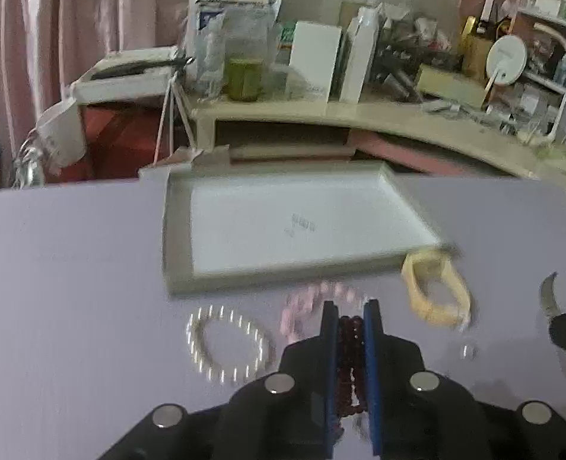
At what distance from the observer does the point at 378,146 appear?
82.8 cm

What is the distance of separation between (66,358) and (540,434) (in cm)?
31.6

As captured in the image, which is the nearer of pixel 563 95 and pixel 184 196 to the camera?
pixel 184 196

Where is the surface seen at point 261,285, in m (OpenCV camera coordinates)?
(-0.020, 0.050, 0.331)

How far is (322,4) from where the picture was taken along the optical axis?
99.1cm

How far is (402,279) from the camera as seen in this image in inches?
13.99

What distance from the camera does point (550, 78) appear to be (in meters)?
0.78

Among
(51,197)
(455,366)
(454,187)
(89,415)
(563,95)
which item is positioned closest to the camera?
(89,415)

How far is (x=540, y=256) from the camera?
15.71 inches

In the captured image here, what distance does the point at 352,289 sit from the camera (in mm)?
338

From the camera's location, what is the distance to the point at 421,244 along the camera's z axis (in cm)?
40.3

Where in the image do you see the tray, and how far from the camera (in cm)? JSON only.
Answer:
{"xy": [178, 246], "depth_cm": 36.9}

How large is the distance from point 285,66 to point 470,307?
688mm

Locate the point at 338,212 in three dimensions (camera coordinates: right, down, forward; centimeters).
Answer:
(6.7, -2.1, 44.1)

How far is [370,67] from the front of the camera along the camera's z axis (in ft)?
3.21

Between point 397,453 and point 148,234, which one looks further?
point 148,234

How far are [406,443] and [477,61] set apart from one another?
4.077ft

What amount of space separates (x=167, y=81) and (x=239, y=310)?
0.51 m
